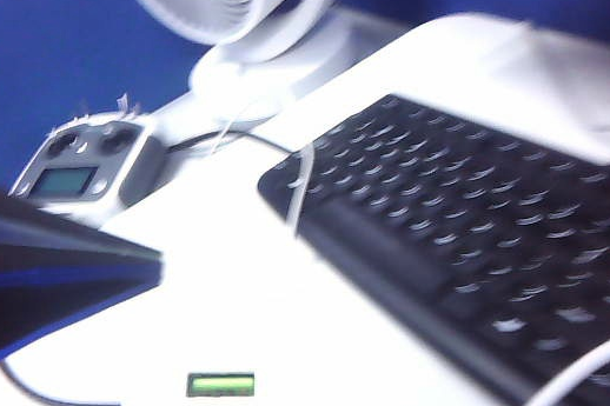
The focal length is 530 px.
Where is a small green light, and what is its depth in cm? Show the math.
Pixel: (203, 385)
Edges: (187, 385), (253, 385)
Apparent span = 253 - 187 = 66 px
Physical span ≈ 1.1 cm
Distance from the camera = focal length · physical span / apparent span = 530 · 1.1 / 66 = 8.8 cm
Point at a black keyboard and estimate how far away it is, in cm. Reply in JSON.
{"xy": [498, 244], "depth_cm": 28.4}
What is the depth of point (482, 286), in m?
0.267
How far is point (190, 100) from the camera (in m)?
0.713
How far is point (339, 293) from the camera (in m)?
0.346
